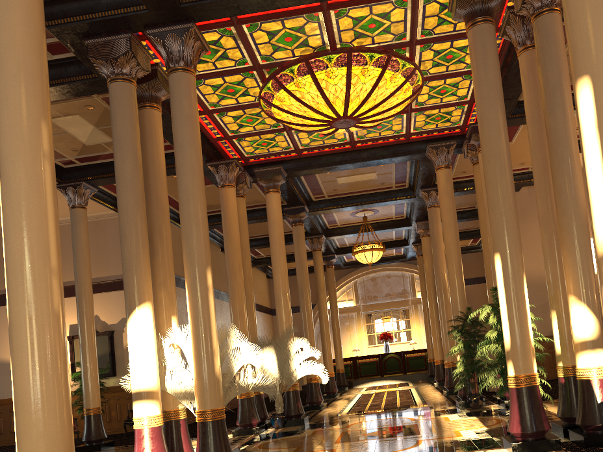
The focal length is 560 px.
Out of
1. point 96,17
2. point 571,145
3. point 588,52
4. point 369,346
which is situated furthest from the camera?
point 369,346

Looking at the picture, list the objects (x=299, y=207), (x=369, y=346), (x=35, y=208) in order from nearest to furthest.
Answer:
1. (x=35, y=208)
2. (x=299, y=207)
3. (x=369, y=346)

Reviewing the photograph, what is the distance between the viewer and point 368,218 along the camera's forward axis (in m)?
20.3

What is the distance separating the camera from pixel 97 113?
10.9 meters

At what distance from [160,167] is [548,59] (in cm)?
545

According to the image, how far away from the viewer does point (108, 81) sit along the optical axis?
8.17 meters

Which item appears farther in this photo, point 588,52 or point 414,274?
point 414,274

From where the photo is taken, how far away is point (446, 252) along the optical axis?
12.5 metres

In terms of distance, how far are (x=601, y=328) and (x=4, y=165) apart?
626cm

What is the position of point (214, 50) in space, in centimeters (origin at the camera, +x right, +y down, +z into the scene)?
(-132, -258, 920)

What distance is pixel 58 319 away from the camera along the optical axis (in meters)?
3.98

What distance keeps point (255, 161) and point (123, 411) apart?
790cm

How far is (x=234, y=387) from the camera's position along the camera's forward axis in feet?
24.8

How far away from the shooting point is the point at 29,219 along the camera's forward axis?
4040mm

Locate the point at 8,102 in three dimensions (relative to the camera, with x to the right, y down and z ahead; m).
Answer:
(-1.99, -0.81, 4.22)

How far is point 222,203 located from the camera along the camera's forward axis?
12652 mm

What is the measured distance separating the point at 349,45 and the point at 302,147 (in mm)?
4101

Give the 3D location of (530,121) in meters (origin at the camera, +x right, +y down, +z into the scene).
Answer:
(3.17, -1.44, 7.98)

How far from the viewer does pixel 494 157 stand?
7042 mm

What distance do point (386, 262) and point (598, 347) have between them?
71.8ft

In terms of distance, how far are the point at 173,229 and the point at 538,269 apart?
11.1 metres

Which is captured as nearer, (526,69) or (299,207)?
(526,69)

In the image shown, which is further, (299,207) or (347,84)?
(299,207)
